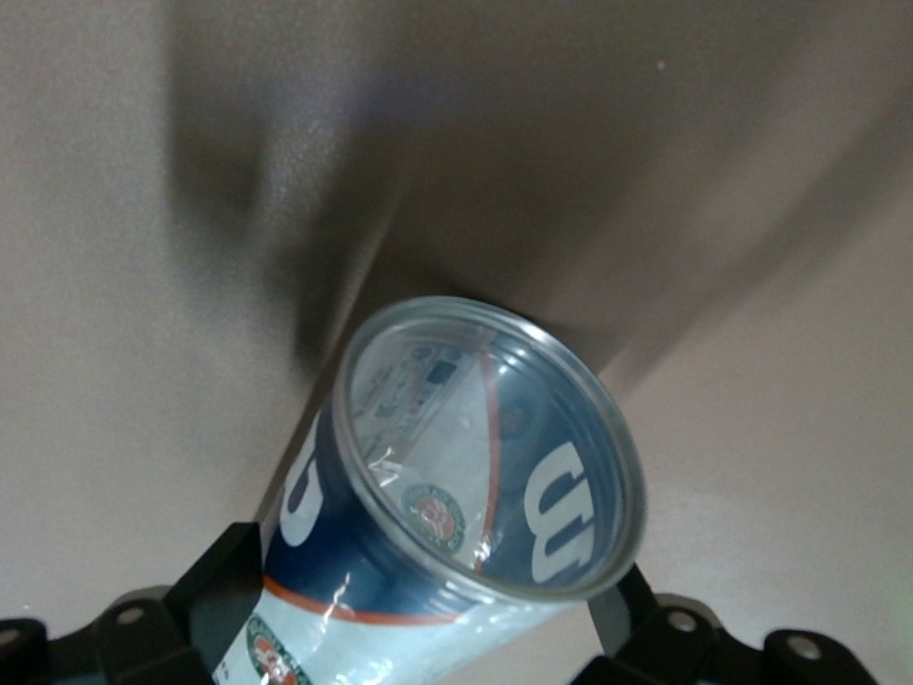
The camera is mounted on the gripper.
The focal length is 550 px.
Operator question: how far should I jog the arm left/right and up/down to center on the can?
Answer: 1.1 centimeters to the right, 2.0 centimeters up.
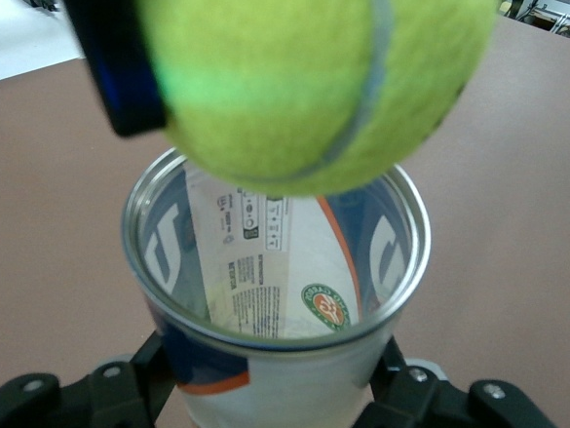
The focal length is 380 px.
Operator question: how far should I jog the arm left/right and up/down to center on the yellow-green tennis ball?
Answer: 1.1 centimeters to the right, 9.2 centimeters up.
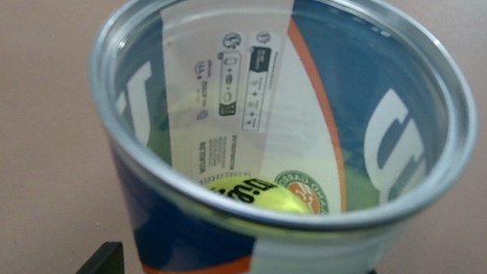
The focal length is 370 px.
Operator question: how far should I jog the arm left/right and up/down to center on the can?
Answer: 2.2 centimeters to the right, 8.1 centimeters up.
